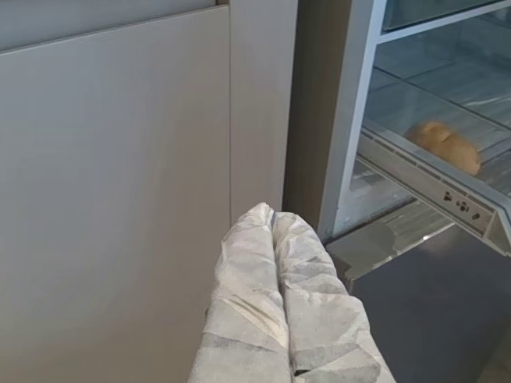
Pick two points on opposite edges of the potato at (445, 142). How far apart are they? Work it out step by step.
Physical span ≈ 8.2 cm
Endpoints: (415, 125), (480, 162)
Apparent span = √((480 − 415)² + (162 − 125)²) = 75 px
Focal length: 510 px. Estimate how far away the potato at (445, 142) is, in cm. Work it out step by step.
Depth = focal length × physical span ÷ apparent span = 510 × 8.2 ÷ 75 = 55.8 cm
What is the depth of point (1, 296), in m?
0.430
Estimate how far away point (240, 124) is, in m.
0.468
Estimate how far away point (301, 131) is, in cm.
54.3
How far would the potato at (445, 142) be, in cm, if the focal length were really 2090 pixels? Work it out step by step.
Depth = focal length × physical span ÷ apparent span = 2090 × 8.2 ÷ 75 = 228.5 cm
